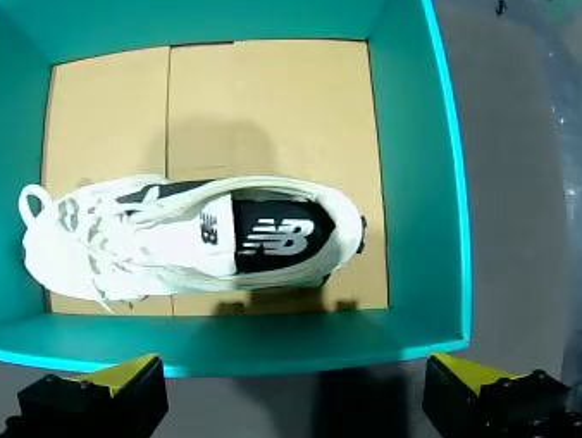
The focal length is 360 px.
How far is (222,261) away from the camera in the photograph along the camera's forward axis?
233 millimetres

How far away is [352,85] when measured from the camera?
1.181 feet

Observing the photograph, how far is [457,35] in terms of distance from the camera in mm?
392

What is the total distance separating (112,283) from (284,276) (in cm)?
13.1

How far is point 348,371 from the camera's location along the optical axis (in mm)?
342

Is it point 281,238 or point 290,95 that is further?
point 290,95

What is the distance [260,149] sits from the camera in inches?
13.63

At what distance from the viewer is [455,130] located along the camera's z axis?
224 millimetres

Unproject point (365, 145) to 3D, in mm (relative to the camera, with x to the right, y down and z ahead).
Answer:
(75, -74, 358)

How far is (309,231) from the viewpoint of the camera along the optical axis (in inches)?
11.57

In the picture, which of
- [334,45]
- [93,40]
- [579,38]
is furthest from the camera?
[579,38]

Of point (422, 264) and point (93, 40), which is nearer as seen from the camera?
point (422, 264)

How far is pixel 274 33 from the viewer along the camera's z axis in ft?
1.122

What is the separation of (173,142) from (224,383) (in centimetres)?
24.0

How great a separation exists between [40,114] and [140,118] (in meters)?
0.119

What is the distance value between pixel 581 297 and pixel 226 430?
166.6 cm

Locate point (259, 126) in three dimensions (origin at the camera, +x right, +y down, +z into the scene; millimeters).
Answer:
(-31, -90, 347)

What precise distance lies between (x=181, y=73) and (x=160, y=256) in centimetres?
20.2

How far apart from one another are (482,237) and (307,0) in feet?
1.014

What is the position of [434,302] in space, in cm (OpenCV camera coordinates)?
(10.8, 6.2, 25.4)

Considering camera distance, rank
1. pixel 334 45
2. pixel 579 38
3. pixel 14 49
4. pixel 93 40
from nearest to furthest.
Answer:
pixel 14 49
pixel 93 40
pixel 334 45
pixel 579 38

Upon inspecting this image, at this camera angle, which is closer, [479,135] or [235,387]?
[235,387]

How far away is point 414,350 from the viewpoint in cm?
20.9
